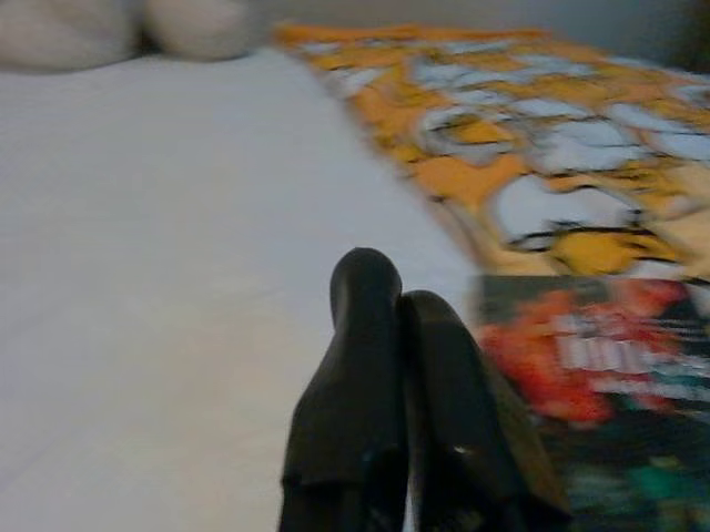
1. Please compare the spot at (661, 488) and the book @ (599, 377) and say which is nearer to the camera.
Between the spot at (661, 488) and the book @ (599, 377), the one more in the foreground is the spot at (661, 488).
